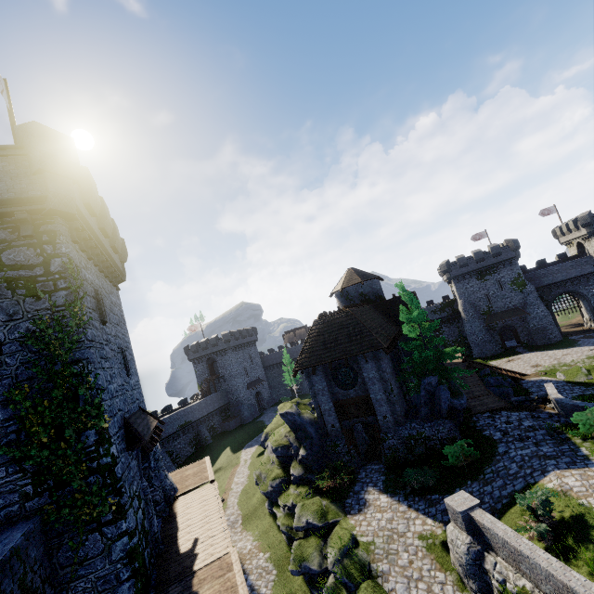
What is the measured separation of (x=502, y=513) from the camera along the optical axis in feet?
40.6

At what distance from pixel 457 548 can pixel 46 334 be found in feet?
56.3

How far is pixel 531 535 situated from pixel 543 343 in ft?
153

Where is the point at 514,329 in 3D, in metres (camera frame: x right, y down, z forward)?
(36.07, 5.31, 49.22)

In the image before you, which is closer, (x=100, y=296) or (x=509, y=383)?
(x=100, y=296)

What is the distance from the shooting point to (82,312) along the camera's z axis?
10719 mm

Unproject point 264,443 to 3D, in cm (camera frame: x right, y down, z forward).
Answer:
(-313, 1388, 2820)

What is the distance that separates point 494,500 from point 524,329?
147 feet

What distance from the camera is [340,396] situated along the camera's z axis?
21469 millimetres

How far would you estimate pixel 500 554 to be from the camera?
33.9 feet

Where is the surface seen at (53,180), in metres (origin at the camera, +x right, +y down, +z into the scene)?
(-8.98, -4.29, 10.95)

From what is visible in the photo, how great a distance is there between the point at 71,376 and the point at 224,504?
23622 millimetres

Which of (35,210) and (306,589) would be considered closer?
(35,210)

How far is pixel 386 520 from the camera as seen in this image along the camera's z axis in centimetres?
1541

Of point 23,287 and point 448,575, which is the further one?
point 448,575

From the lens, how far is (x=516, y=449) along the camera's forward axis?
48.5 ft

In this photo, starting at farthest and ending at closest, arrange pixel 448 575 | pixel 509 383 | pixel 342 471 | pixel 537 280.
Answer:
pixel 537 280 → pixel 509 383 → pixel 342 471 → pixel 448 575

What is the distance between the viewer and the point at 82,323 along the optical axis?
423 inches

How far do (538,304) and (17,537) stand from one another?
6021 cm

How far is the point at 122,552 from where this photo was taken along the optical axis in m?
9.69

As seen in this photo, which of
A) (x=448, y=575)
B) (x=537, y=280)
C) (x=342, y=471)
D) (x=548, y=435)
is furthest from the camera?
(x=537, y=280)

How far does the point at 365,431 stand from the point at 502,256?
40.2 metres

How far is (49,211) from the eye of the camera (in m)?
10.9
